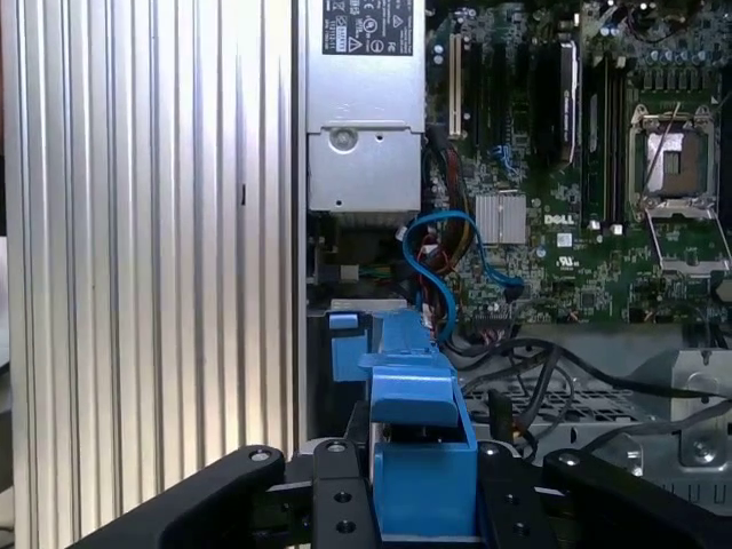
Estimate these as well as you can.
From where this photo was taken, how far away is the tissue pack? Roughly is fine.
Tissue pack not visible.

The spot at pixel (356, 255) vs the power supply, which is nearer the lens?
The power supply.

